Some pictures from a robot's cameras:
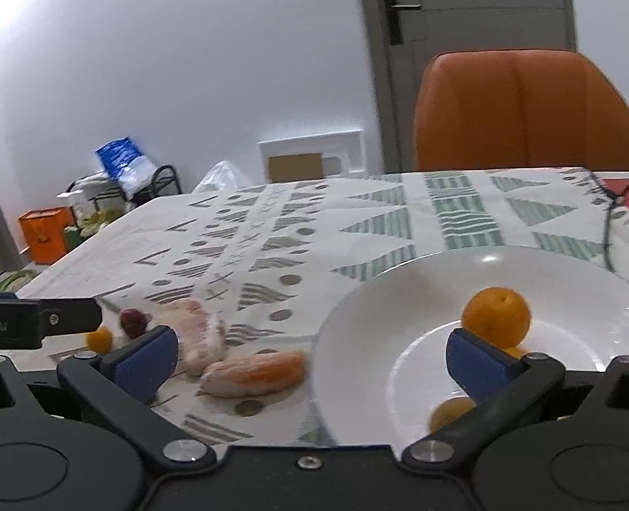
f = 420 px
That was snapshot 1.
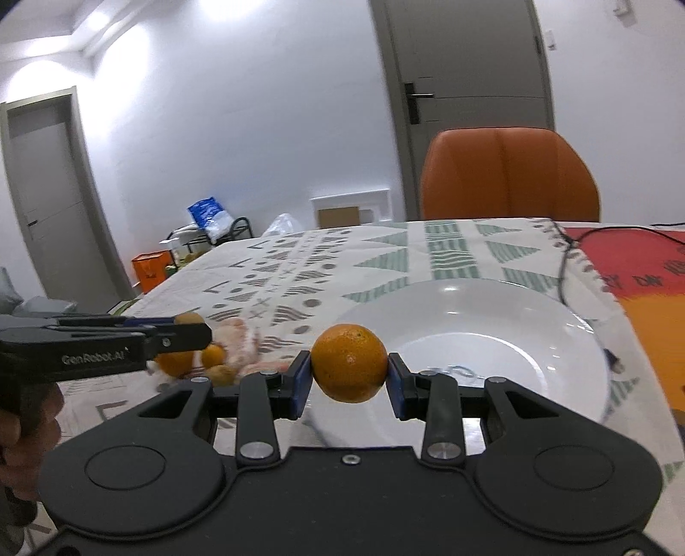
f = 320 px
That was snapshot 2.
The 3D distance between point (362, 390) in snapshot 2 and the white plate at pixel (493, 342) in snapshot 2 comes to 0.164 m.
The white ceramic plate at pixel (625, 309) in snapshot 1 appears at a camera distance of 0.203 m.
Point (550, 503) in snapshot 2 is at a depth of 0.036 m.
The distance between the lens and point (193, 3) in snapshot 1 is 1.567 m.
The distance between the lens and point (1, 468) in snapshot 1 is 0.043 m.
